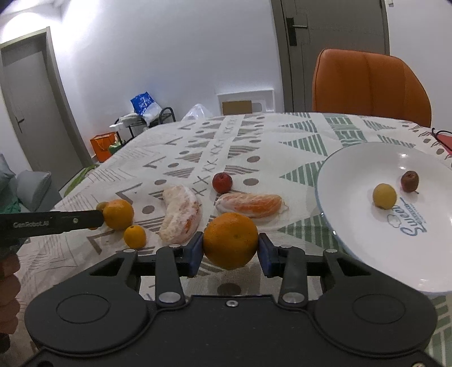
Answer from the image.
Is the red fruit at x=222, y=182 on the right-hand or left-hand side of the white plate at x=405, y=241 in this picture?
left
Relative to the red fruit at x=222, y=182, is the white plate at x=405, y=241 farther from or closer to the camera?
closer
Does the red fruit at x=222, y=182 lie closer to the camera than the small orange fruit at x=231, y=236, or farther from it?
farther
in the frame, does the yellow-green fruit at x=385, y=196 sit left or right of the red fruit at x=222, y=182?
right
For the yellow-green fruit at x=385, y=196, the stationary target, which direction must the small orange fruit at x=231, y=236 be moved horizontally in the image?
right
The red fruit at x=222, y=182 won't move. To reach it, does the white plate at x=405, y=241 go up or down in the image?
up
